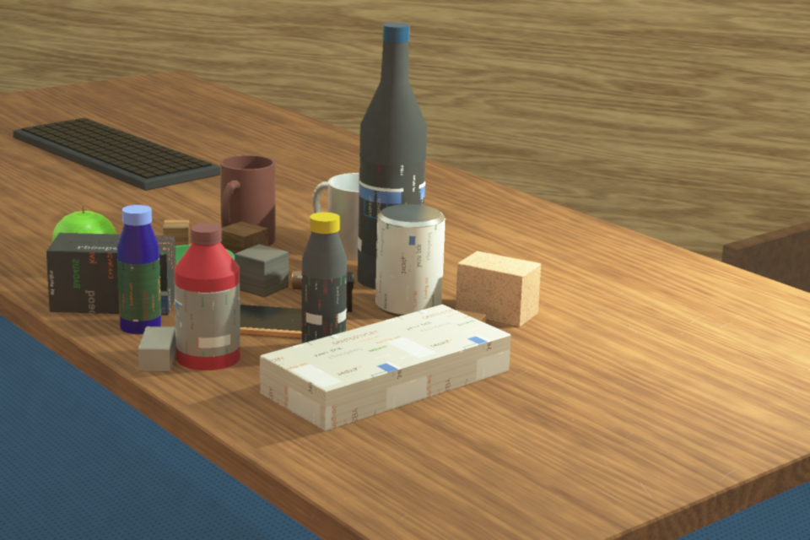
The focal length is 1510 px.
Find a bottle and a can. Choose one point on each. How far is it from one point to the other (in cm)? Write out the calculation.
Bottle: pixel (389, 148), depth ≈ 168.9 cm
Can: pixel (409, 258), depth ≈ 164.2 cm
Difference in the image plane ≈ 12.5 cm
Depth difference = 168.9 − 164.2 = 4.7 cm
Total distance = √(difference in the image plane² + depth difference²) = √(12.5² + 4.7²) = 13.4 cm
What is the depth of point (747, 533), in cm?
312.7
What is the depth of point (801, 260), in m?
3.764
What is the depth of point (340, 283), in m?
1.533
